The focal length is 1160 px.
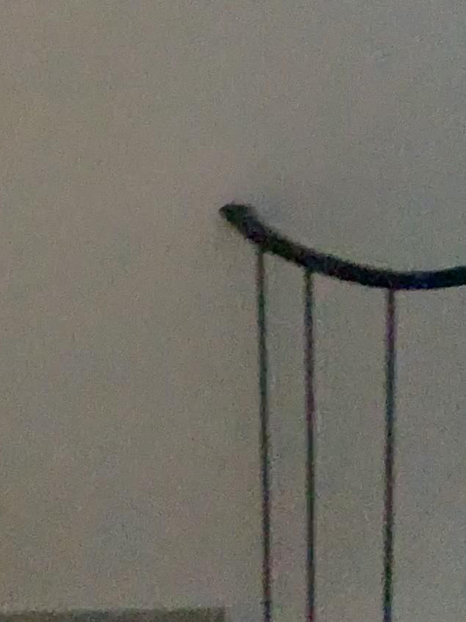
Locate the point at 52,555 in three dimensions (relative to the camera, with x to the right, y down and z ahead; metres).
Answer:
(-0.36, 0.48, 2.35)

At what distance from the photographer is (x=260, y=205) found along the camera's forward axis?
2094 millimetres

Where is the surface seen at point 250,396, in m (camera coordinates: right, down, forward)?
(0.03, 0.16, 2.23)

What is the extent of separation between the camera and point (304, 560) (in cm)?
234

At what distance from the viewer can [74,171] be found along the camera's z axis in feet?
6.75

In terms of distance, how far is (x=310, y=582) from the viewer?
2.35 m

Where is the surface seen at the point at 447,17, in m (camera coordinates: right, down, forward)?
(0.37, -0.50, 1.97)

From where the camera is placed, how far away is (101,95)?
2009 millimetres

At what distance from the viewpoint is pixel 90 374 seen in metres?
2.21

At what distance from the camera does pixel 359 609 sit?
242 centimetres

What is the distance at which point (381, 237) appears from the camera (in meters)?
2.12

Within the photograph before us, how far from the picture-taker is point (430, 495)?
7.67 ft
